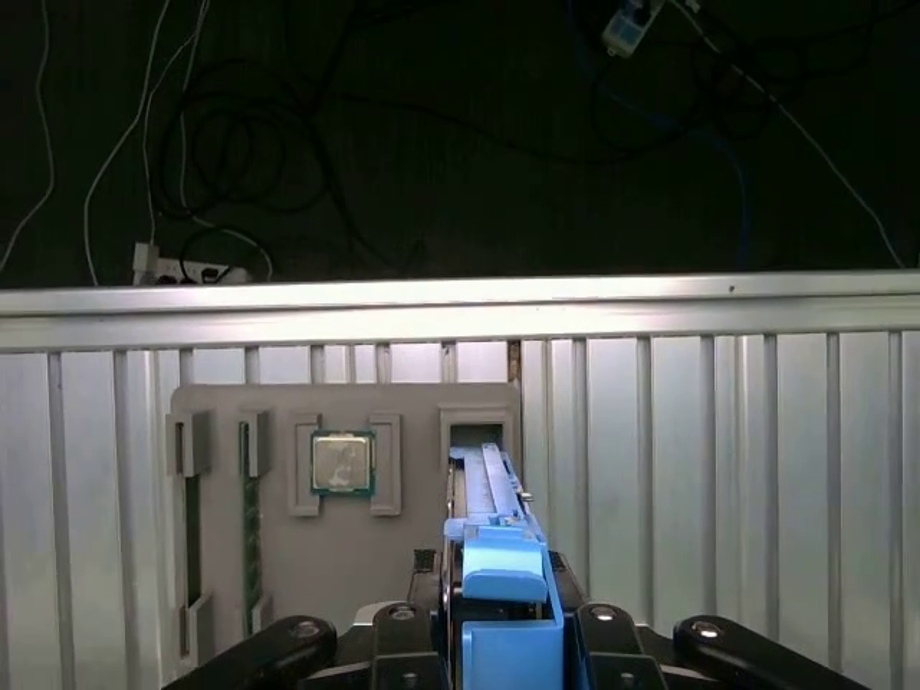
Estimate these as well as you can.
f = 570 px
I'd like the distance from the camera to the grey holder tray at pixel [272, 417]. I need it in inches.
13.0 inches

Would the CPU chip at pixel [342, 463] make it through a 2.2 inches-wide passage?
yes

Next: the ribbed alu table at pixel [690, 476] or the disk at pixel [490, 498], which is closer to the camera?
the disk

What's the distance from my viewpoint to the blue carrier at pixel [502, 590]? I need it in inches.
4.7 inches

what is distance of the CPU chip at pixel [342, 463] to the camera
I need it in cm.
32.4 centimeters

